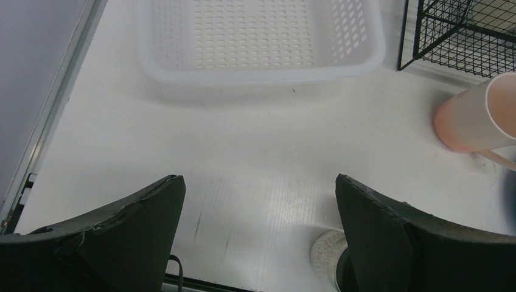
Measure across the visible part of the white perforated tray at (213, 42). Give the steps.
True size ~ 25.8 cm
Opposite edges: (138, 42), (384, 42)
Size in the image = 384 - 138 = 246 px
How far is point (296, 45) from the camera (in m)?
0.390
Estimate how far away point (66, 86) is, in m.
0.369
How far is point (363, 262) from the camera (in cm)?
10.8
